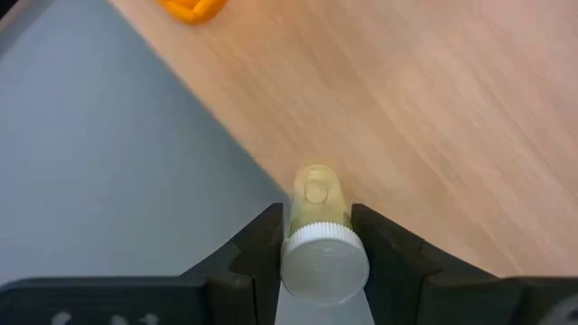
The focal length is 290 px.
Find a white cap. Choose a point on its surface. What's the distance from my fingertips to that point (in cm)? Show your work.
Where the fingertips would meet: pixel (318, 216), depth ≈ 11.0 cm
White cap: pixel (323, 257), depth ≈ 7.9 cm
Forward = object depth - fingertip depth = 7.9 - 11.0 = -3.1 cm
Right of the fingertips ≈ -0.1 cm
Down from the fingertips ≈ 0.6 cm
Distance = √(forward² + right² + down²) = √((-3.1)² + (-0.1)² + 0.6²) = 3.2 cm
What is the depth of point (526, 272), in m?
0.157
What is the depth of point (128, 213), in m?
0.204
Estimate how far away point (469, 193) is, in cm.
15.3
